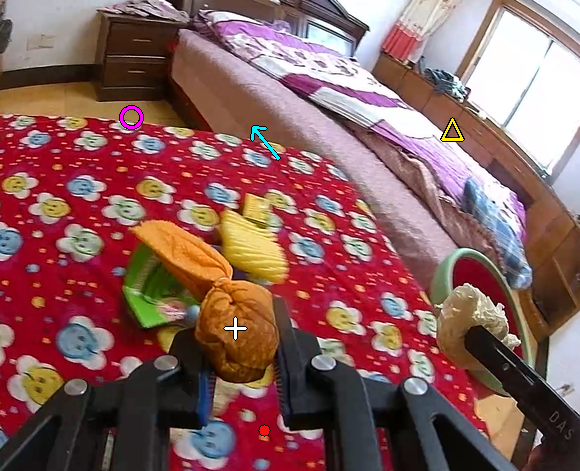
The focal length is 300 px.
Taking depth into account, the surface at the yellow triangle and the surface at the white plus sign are 3.228 m apart.
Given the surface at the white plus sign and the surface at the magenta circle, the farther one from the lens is the surface at the magenta circle.
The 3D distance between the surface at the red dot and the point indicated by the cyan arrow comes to 1.020 m.
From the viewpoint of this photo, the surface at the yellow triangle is 2.613 m away.
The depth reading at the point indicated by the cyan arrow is 1.041 m.
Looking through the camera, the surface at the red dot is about 0.171 m away.
